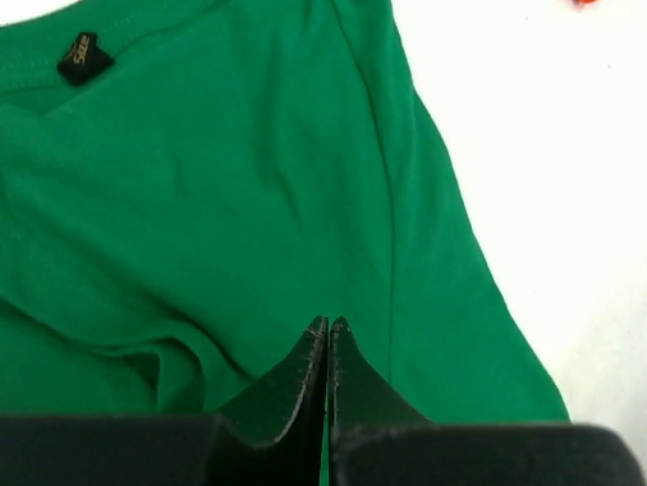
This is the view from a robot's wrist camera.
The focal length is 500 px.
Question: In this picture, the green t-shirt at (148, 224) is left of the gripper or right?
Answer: left

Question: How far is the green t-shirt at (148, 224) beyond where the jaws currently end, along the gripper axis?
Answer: about 5.1 cm

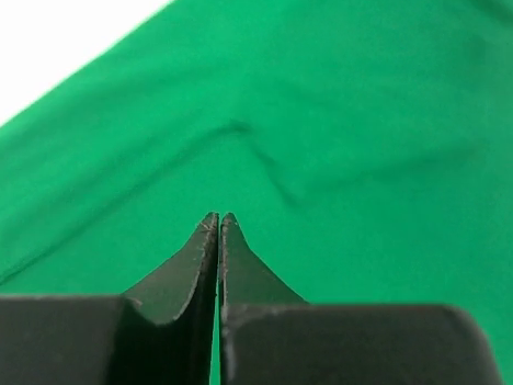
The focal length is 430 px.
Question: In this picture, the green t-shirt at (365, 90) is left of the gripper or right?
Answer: right

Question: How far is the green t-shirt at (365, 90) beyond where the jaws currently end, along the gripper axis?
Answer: about 16.5 cm

